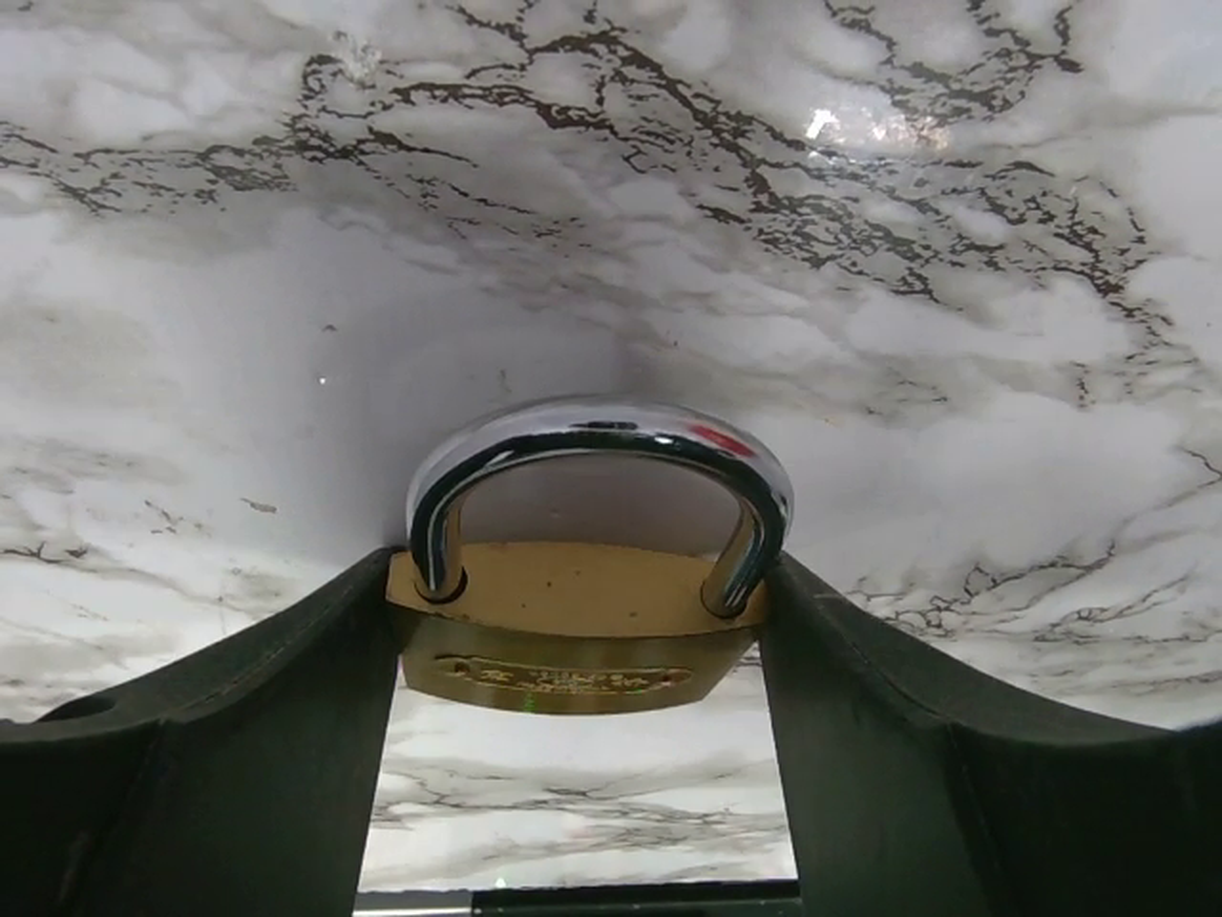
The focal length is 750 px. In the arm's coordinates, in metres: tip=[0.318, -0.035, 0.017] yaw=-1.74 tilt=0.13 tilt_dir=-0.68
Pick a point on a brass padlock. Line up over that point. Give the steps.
Brass padlock: at (573, 640)
Where the gripper would land: (584, 561)
Error right in the picture ≈ -0.002 m
Error up in the picture ≈ 0.012 m (measured parallel to the ground, though from here the point appears below the landing spot)
Picture right, in the arm's axes = (cos(yaw), sin(yaw)) = (cos(-1.74), sin(-1.74)) = (-0.168, -0.986)
Picture up, in the arm's axes = (-sin(yaw), cos(yaw)) = (0.986, -0.168)
Move = error right × picture right + error up × picture up = -0.002 × (-0.168, -0.986) + 0.012 × (0.986, -0.168) = (0.012, 0.000) m
Target = tip + move = (0.318, -0.035) + (0.012, 0.000) = (0.330, -0.035) m
Distance to move = √(0.012² + 0.000²) = 0.012 m
Already lined up (within 0.02 m)? 0.012 < 0.02, so yes
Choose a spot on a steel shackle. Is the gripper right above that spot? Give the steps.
Steel shackle: at (596, 444)
Where the gripper would land: (584, 561)
Error right in the picture ≈ 0.003 m
Error up in the picture ≈ 0.056 m
Picture right, in the arm's axes = (cos(yaw), sin(yaw)) = (cos(-1.74), sin(-1.74)) = (-0.168, -0.986)
Picture up, in the arm's axes = (-sin(yaw), cos(yaw)) = (0.986, -0.168)
Move = error right × picture right + error up × picture up = 0.003 × (-0.168, -0.986) + 0.056 × (0.986, -0.168) = (0.055, -0.012) m
Target = tip + move = (0.318, -0.035) + (0.055, -0.012) = (0.373, -0.047) m
Distance to move = √(0.055² + (-0.012)²) = 0.056 m
Lined up (within 0.02 m)? 0.056 ≥ 0.02, so no
